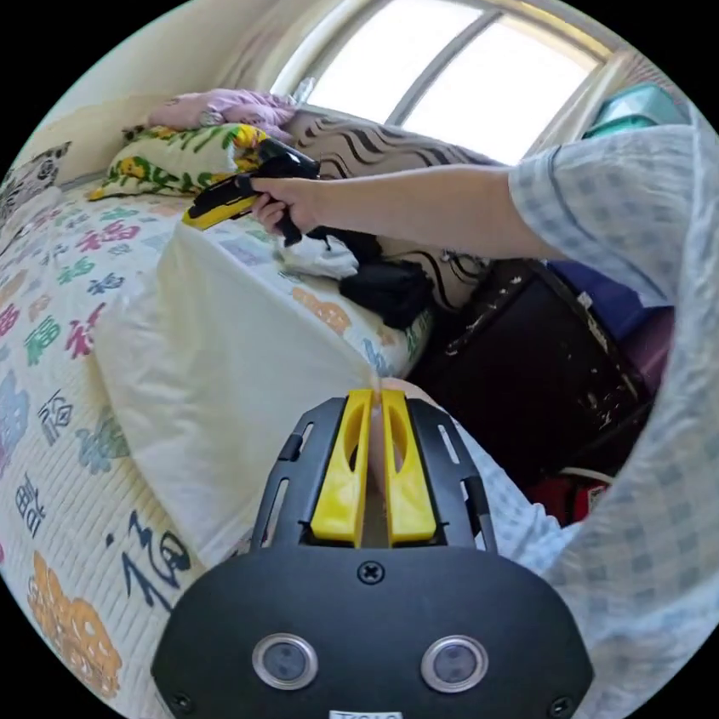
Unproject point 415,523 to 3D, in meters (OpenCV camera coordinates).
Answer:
(0.015, 0.047, 0.056)

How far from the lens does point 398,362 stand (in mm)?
525

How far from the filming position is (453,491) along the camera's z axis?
0.06 metres

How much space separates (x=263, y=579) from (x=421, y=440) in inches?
2.74

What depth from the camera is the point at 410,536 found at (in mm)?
54

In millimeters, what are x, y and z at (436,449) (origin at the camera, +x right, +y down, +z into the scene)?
(28, 33, 80)

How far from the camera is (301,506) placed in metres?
0.06

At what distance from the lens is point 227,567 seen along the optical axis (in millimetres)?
40

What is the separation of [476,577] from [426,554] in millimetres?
14

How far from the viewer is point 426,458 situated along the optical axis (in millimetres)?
77

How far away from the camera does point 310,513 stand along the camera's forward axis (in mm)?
61

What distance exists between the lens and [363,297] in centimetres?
54.3

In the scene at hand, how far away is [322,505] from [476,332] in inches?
23.52

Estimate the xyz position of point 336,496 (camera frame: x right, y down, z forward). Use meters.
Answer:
(-0.008, 0.042, 0.066)

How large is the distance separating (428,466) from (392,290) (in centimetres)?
54.5

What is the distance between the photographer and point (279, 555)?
1.74 inches

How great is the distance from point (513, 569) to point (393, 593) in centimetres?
3.0

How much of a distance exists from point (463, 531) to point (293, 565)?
0.153ft
